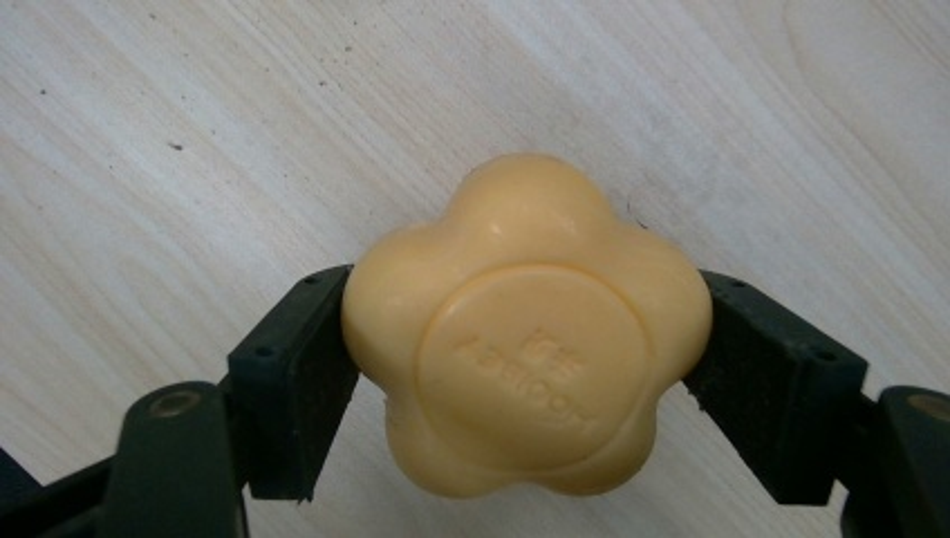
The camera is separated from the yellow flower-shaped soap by 69mm.
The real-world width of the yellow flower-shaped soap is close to 53mm.
